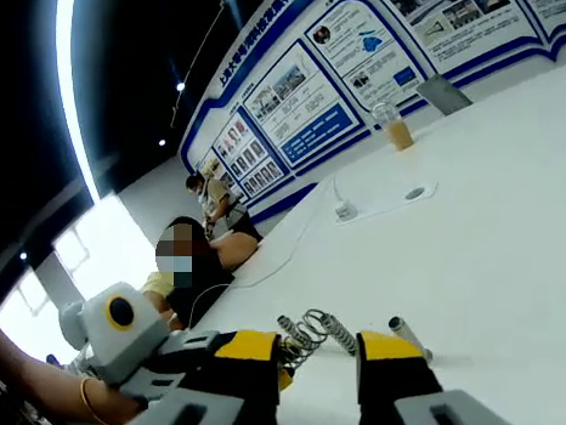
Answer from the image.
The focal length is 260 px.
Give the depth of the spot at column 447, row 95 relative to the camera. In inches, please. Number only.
36.5

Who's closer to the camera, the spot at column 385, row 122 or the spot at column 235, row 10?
spot at column 385, row 122

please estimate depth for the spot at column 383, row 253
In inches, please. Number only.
13.9

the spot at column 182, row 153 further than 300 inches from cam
nope

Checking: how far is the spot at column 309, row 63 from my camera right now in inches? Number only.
85.1

